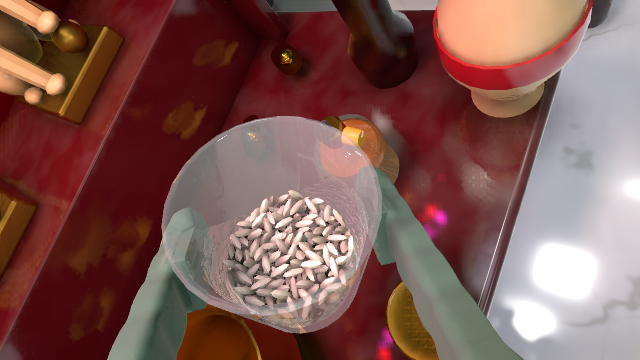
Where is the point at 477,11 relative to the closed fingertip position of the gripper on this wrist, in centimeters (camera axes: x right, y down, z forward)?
(10.6, -11.4, 2.5)

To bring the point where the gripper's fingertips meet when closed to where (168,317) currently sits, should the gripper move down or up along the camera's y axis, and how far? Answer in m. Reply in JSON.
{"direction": "down", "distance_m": 0.027}

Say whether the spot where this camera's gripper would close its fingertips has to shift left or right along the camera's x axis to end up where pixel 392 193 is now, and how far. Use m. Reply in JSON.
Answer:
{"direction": "right", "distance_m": 0.049}

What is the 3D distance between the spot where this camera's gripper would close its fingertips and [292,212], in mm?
9

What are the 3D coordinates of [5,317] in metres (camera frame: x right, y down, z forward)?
(-0.280, 0.122, 0.316)

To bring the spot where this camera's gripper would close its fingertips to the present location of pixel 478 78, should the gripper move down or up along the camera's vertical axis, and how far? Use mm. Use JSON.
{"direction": "up", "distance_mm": 85}

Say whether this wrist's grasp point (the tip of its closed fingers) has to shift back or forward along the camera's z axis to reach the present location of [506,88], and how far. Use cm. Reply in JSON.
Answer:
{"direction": "forward", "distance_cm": 5.6}

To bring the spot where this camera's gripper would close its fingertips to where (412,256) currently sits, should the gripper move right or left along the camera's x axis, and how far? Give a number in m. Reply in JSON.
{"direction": "right", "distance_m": 0.047}

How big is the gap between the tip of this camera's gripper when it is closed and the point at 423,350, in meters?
0.153

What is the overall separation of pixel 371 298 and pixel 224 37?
333mm

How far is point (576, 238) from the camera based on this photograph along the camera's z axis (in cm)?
37.1

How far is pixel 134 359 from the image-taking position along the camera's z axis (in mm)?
96

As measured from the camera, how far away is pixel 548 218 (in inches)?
15.25

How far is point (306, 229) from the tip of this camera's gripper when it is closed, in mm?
12

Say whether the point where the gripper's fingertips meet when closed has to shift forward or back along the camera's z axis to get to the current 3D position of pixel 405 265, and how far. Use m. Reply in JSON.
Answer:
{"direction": "back", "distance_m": 0.053}

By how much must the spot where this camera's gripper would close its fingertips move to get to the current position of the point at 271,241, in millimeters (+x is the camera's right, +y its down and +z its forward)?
(-7, 12, 4)

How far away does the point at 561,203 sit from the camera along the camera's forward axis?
1.268ft

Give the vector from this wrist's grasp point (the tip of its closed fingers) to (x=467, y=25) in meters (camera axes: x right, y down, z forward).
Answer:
(0.104, -0.110, 0.033)

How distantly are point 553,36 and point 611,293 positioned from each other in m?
0.284

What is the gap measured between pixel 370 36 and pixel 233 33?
0.200 meters
